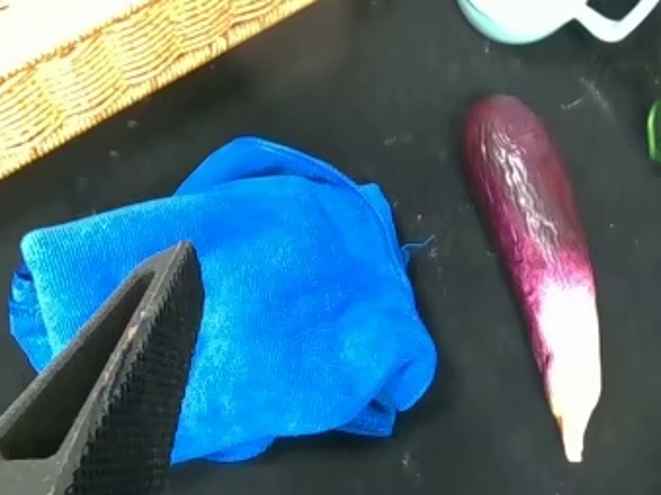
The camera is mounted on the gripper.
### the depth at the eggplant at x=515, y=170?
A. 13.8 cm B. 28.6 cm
B. 28.6 cm

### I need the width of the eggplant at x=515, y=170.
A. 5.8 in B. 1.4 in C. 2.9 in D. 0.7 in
B. 1.4 in

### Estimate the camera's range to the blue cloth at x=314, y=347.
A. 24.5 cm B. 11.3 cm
A. 24.5 cm

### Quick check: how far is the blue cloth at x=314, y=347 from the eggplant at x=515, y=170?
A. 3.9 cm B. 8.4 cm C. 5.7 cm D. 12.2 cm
D. 12.2 cm

